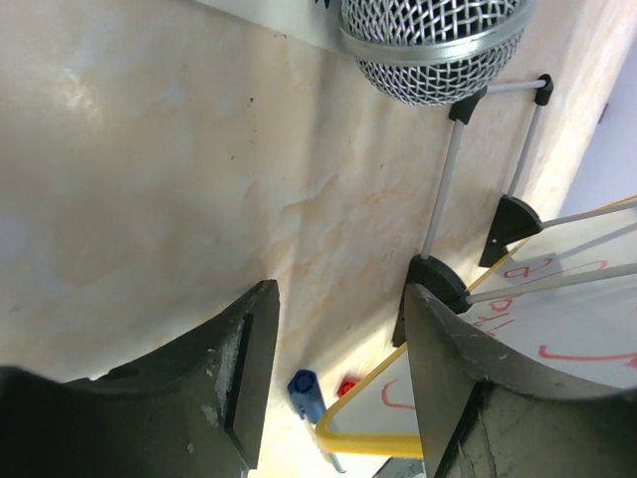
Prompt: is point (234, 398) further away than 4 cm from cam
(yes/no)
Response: Yes

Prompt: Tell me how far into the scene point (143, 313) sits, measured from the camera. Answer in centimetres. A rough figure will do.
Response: That's 12 cm.

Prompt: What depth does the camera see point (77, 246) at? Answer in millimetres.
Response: The depth is 97 mm.

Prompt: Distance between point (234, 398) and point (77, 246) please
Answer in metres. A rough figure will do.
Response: 0.05 m or so.

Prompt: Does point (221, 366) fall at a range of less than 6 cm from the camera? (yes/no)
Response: No

